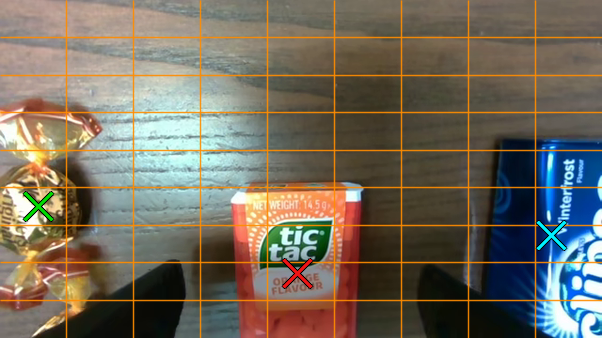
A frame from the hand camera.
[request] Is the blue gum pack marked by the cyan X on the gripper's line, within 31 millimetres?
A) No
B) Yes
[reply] A) No
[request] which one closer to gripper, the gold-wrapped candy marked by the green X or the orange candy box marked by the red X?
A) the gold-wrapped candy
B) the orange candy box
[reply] B) the orange candy box
